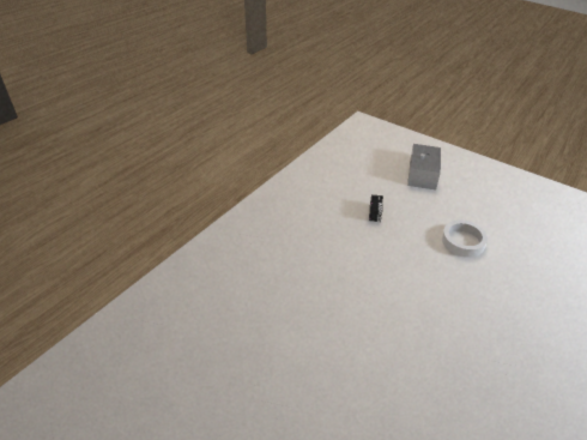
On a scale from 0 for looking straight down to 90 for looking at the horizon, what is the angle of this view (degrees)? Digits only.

49

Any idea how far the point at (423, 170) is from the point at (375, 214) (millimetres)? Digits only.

194

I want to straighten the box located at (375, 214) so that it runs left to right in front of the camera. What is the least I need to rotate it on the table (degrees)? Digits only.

81

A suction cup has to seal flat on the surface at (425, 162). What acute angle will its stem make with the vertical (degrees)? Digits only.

3

